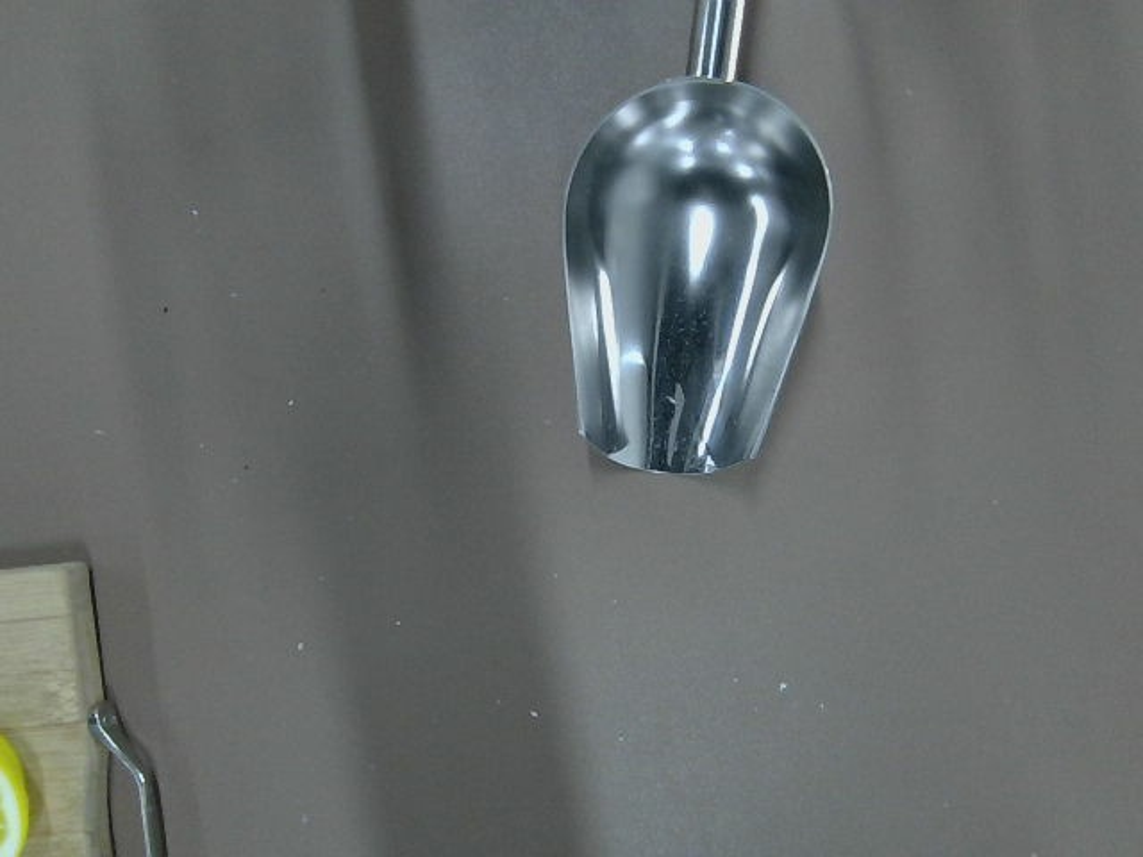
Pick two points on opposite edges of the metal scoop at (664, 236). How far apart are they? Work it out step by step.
Physical size ≈ 9.5 cm
Edges: (567, 236), (825, 236)
Apparent size = 825 - 567 = 258 px
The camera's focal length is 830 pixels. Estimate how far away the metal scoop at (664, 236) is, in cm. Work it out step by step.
Depth = focal length × physical size / apparent size = 830 × 9.5 / 258 = 30.6 cm
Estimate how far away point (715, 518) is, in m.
0.338
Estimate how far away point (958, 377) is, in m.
0.333
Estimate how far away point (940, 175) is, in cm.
33.3
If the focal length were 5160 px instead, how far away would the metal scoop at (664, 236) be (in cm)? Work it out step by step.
Depth = focal length × physical size / apparent size = 5160 × 9.5 / 258 = 190.0 cm
